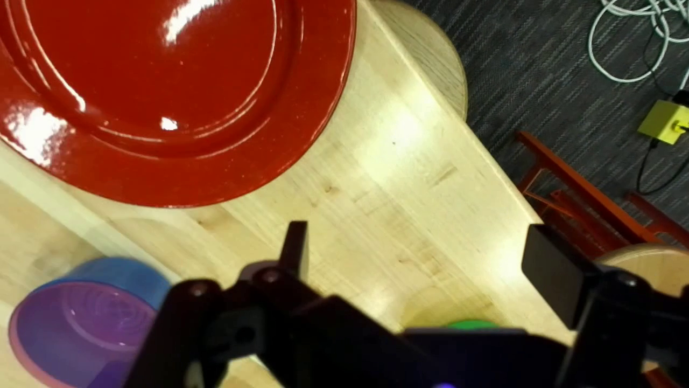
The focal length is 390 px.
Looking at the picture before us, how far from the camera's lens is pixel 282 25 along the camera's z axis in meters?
0.26

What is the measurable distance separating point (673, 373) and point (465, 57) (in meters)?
1.18

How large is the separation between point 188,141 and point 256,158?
0.168 ft

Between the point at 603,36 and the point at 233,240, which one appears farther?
the point at 603,36

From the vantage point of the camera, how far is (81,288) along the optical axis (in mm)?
324

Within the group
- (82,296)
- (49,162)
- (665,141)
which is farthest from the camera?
(665,141)

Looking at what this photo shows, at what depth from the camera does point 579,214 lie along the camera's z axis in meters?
1.29

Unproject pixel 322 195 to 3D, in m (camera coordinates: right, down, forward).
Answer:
(-0.018, 0.001, 0.311)

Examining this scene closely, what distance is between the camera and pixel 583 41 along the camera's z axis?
1.17m

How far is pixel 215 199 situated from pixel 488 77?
111.3cm

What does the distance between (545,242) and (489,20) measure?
116.5 centimetres

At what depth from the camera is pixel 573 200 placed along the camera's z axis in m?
1.32

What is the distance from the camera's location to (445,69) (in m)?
0.58

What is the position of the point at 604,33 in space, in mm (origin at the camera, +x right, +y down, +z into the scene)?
(762, -476, 1164)

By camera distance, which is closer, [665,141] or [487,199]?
[487,199]

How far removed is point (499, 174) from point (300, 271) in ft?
0.76

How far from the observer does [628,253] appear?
2.488ft

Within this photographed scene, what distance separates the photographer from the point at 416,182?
0.31m

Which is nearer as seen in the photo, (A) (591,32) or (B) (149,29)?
(B) (149,29)

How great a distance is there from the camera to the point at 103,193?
0.28 meters

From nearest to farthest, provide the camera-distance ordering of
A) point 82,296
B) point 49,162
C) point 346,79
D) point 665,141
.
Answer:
point 346,79 → point 49,162 → point 82,296 → point 665,141

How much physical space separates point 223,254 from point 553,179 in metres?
1.29

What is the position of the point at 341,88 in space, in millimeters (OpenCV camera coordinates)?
(-3, -69, 254)
